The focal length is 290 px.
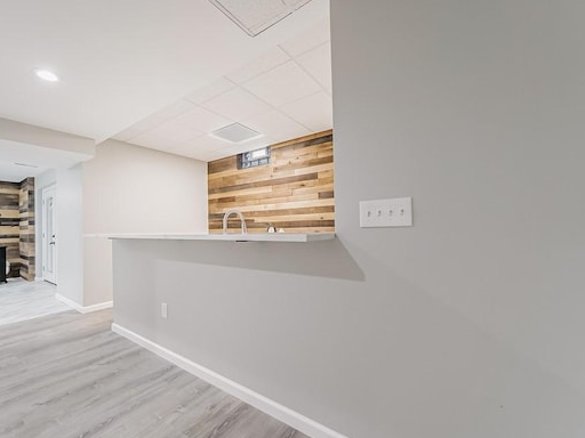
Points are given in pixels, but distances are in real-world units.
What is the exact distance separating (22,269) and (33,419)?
278 inches

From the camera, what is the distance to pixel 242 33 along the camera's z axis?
1.98 meters

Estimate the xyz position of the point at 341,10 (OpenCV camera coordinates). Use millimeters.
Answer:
(257, -1147, 1609)

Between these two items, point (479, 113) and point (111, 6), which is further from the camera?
point (111, 6)

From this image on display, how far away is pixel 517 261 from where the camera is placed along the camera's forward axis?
118 cm

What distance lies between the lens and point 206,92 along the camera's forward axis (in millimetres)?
2915

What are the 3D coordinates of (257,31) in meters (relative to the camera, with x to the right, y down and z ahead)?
(-0.25, -1.30, 1.96)

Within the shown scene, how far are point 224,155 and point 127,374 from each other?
13.2 ft

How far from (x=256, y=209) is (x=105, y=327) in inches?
111

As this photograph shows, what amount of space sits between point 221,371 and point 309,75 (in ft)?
8.64

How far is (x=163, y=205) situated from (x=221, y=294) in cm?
351

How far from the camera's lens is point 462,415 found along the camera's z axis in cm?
128

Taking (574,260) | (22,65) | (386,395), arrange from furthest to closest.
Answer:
(22,65) > (386,395) > (574,260)

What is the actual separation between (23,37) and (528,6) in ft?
9.30

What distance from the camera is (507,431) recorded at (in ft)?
3.94

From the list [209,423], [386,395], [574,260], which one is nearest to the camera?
[574,260]

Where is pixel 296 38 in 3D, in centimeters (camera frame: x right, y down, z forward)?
(2, -135, 216)

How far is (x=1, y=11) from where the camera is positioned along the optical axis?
5.22ft

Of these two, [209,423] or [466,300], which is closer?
[466,300]

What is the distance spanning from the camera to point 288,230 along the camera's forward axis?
4.61 meters

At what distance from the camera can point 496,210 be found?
1.21 m

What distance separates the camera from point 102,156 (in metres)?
4.10

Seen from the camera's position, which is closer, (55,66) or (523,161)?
(523,161)
